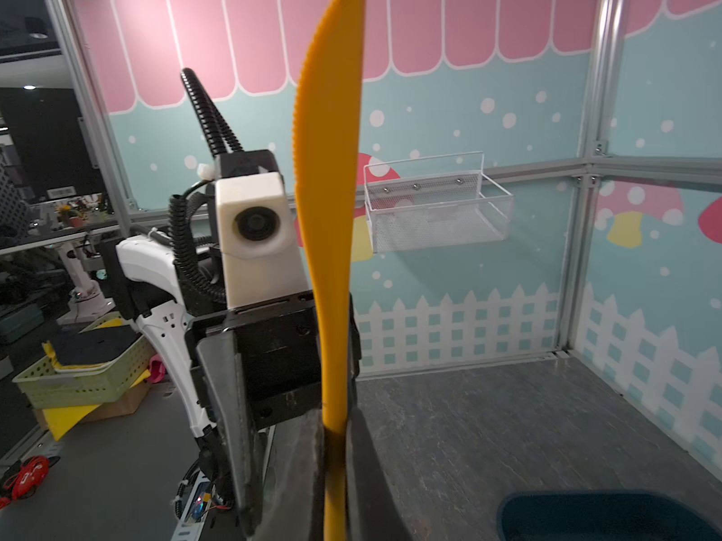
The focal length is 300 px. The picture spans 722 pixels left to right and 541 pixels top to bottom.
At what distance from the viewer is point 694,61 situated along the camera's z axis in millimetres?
511

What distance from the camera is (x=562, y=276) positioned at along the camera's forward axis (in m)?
0.80

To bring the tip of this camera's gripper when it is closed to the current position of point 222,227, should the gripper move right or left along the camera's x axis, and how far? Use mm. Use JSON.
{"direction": "left", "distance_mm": 51}

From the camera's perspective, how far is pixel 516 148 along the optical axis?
685 millimetres

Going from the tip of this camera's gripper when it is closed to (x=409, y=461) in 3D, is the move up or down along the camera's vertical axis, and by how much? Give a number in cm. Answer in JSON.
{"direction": "down", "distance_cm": 26.7}

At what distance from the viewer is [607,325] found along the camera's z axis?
0.73 meters

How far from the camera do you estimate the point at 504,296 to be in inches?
31.68

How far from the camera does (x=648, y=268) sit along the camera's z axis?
24.56 inches

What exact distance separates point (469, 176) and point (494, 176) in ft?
0.19

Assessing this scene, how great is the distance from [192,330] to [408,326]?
68.6cm

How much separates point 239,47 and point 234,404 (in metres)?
0.67

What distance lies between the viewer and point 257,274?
0.549 ft

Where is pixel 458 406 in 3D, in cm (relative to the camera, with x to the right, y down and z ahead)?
(19.8, 26.4, 66.0)

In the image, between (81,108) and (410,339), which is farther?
(410,339)

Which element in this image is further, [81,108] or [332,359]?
[81,108]

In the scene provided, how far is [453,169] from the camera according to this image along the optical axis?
0.69 metres

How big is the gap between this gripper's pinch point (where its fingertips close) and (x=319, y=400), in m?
0.10

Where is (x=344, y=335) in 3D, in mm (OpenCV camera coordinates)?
(-5, 16, 81)

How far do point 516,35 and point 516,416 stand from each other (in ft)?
2.31

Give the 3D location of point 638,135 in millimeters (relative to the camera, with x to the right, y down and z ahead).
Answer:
(515, -238, 606)

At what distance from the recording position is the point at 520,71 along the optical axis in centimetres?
63.8

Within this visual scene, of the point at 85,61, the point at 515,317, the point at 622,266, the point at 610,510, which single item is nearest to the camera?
the point at 610,510

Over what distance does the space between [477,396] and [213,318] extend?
649mm

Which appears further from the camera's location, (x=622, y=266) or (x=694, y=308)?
(x=622, y=266)

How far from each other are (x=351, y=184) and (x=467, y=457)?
2.022 ft

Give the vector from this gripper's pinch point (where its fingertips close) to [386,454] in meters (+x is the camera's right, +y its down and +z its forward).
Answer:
(0.054, 0.266, 0.473)

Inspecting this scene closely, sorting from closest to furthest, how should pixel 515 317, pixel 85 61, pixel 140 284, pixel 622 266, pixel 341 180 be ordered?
pixel 341 180 < pixel 140 284 < pixel 85 61 < pixel 622 266 < pixel 515 317
